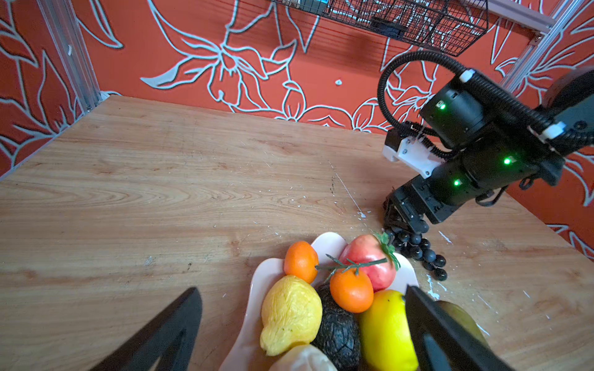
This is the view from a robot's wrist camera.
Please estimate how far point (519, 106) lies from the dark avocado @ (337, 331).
Approximately 271 mm
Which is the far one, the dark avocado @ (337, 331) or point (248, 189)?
Point (248, 189)
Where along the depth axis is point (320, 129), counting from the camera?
Approximately 660 mm
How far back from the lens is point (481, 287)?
Approximately 350 mm
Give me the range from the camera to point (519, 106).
Approximately 205 mm
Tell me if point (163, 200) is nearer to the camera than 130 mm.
Nope
